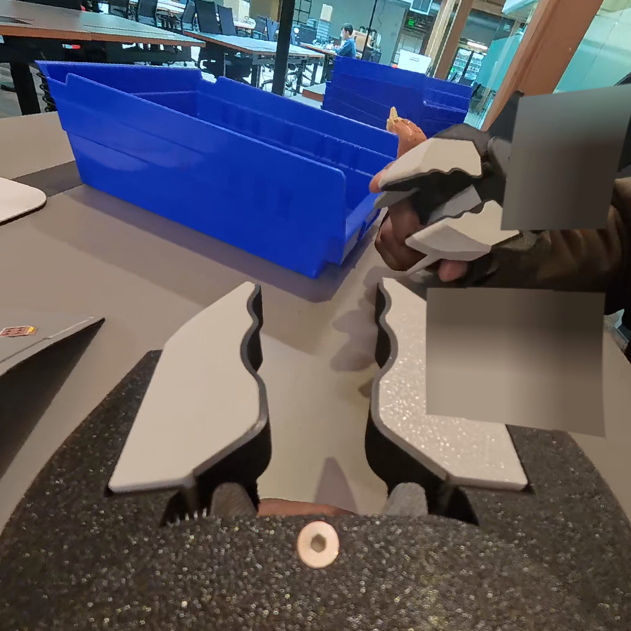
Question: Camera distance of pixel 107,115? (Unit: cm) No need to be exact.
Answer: 29 centimetres

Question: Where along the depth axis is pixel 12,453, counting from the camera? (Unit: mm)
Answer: 155 millimetres

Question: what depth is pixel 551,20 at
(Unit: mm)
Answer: 1264 millimetres

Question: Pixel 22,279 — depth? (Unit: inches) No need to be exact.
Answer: 9 inches

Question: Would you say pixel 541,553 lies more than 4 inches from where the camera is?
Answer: no

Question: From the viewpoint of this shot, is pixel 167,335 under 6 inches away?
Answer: no

